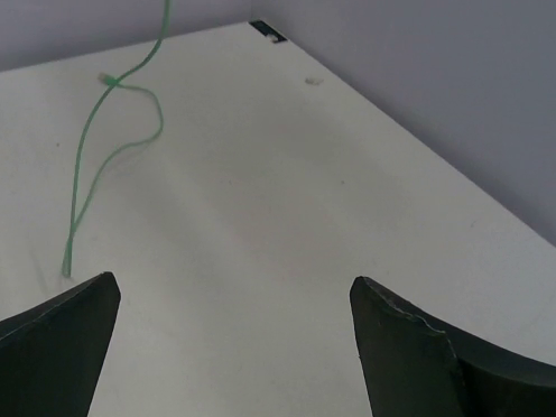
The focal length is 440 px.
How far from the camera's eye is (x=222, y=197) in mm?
573

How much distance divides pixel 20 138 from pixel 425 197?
0.582 meters

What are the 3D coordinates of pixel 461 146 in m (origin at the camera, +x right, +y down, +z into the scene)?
(0.260, -0.087, 0.645)

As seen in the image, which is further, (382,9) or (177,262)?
(382,9)

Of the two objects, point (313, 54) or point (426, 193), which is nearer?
point (426, 193)

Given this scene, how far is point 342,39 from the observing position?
78.6 cm

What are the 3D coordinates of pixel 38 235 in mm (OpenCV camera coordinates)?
(-284, 32, 502)

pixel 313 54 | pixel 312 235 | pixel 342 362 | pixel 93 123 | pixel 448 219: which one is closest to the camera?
pixel 342 362

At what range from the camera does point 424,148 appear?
0.686 metres

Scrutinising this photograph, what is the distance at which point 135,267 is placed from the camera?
48.2 cm

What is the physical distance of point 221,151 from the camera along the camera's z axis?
2.099 ft

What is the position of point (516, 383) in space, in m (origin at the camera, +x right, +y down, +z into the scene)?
(0.034, 0.025, 0.063)

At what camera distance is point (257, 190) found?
590mm

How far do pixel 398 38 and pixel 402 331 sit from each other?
66.2 centimetres

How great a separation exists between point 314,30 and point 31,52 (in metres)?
0.520

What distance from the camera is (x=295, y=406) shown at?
389 millimetres

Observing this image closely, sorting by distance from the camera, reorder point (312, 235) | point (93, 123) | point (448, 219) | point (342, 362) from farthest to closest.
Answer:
point (93, 123), point (448, 219), point (312, 235), point (342, 362)

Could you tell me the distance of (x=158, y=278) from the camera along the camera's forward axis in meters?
0.475

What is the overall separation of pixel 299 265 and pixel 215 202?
14.2 cm

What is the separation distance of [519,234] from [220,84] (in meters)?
0.518

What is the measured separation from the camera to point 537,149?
55.0 centimetres

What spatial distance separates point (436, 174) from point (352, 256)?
212 mm
